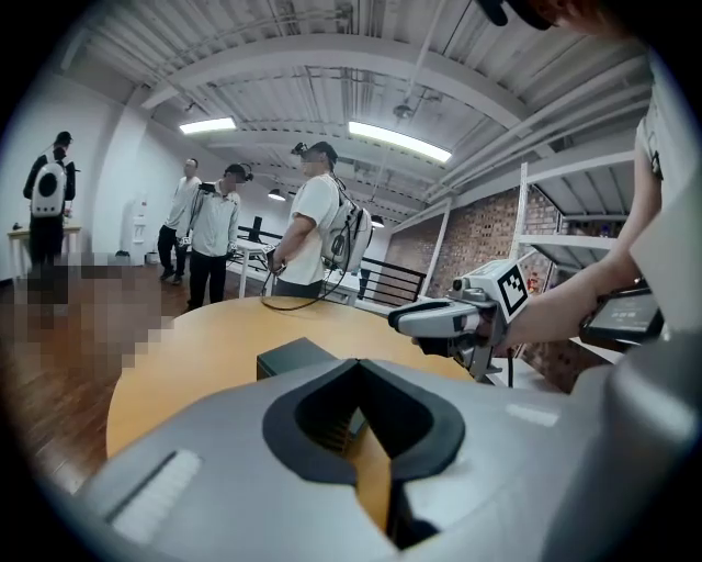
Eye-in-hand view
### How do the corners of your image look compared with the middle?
Dark, almost black

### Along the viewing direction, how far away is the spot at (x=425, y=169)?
7.8 ft

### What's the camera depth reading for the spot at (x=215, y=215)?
3.9 ft

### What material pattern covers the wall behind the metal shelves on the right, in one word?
Brick

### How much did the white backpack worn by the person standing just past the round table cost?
Can't tell from the photo

